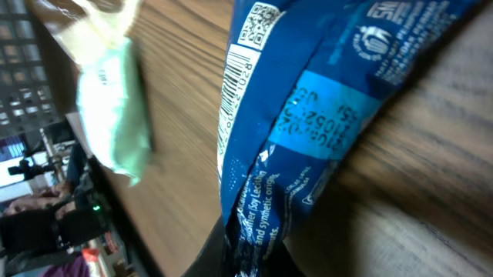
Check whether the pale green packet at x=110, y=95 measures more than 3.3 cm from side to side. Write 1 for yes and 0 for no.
1
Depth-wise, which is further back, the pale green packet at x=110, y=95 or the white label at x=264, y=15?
the pale green packet
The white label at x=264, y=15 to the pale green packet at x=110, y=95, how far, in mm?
188 mm
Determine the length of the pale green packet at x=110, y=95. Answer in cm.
11 cm
